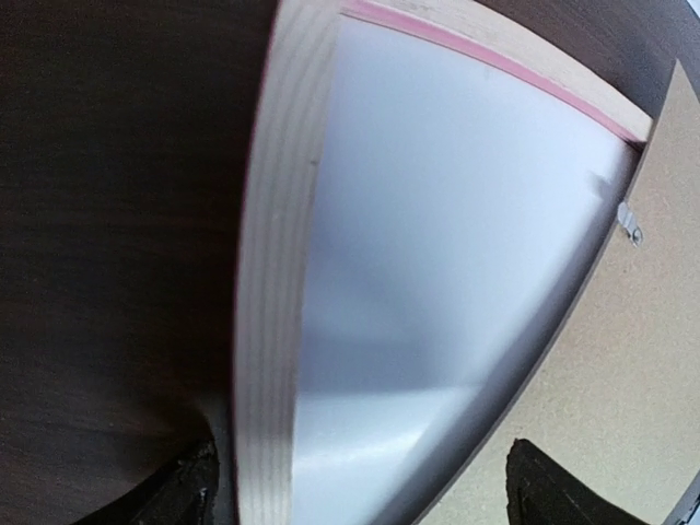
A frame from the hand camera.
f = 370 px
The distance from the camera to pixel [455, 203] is 10.7 cm.
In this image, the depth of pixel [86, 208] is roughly 7.4 cm.
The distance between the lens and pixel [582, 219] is 12.9 cm.
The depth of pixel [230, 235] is 8.9 cm.
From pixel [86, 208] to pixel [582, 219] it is 16.8 cm.
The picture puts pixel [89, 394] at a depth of 8.0 cm.
